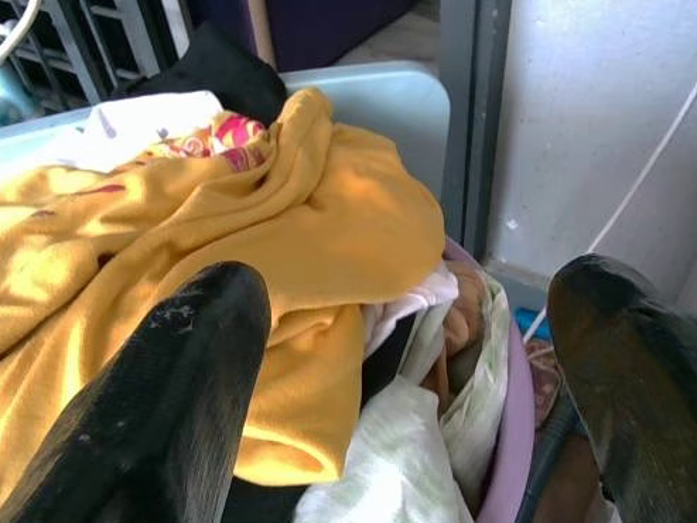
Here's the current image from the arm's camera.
Range to the surface at <159, 407>?
=> Roughly 62 millimetres.
How far apart, point to point, are the surface at <166, 48> and the surface at <430, 368>?
=> About 1210 millimetres.
What is the distance between the camera and the surface at <430, 368>?
=> That's 275 millimetres.
Which would the camera see as farther away: the surface at <51, 171> or the surface at <516, 62>?
=> Farther: the surface at <516, 62>
The surface at <246, 366> and the surface at <166, 48>: which is further from the camera?
=> The surface at <166, 48>, I'd say.
How far does the surface at <246, 366> sit from the surface at <159, 407>?
=> Straight line: 32 millimetres.
Tell me how far into the scene the surface at <166, 192> sits, measured from the camera.
=> Around 242 millimetres.
